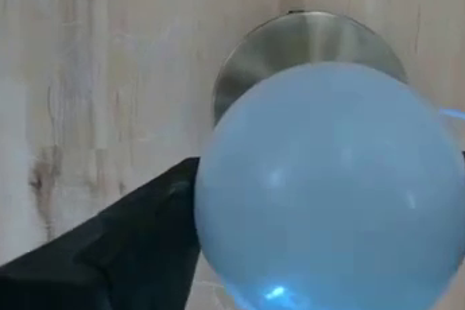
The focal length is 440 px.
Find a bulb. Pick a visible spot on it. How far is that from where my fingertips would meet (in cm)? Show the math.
Where the fingertips would meet: pixel (326, 181), depth: about 10.9 cm
Bulb: pixel (329, 201), depth: about 8.3 cm
Forward = object depth - fingertip depth = 8.3 - 10.9 = -2.6 cm
Right of the fingertips: about -0.2 cm
Down from the fingertips: about -0.1 cm
Straight-line distance = sqrt(forward^2 + right^2 + down^2) = sqrt((-2.6)^2 + (-0.2)^2 + (-0.1)^2) = 2.6 cm
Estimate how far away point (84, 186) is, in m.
0.238
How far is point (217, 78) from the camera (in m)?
0.229
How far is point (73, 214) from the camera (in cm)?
24.0
